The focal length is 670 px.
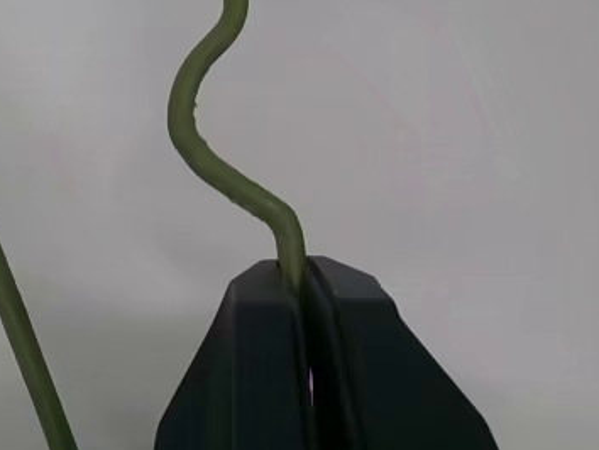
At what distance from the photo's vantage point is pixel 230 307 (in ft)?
0.261

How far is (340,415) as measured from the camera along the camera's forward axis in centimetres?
6.9

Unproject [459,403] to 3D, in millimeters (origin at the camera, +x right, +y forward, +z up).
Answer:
(16, 69, -18)

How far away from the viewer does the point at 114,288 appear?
0.405 ft

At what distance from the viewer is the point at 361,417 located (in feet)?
0.216

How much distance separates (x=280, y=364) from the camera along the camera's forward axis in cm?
7.1

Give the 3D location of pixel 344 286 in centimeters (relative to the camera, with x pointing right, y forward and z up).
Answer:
(0.5, 8.3, -0.8)

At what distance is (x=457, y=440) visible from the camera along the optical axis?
0.217 ft

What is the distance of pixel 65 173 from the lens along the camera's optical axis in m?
0.134

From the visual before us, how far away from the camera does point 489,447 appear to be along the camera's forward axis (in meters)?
0.066

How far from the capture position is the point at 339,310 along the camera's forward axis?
0.078 meters
